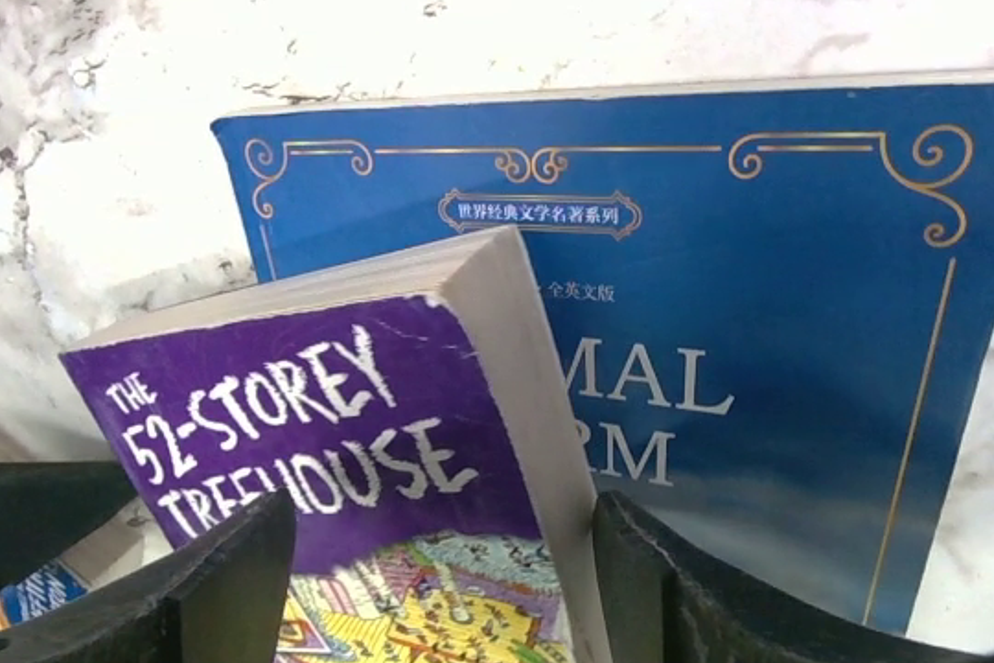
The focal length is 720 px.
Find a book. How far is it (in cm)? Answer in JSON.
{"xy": [772, 262], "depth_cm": 11.6}
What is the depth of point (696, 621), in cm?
8.3
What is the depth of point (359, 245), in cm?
15.2
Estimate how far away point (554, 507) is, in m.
0.135
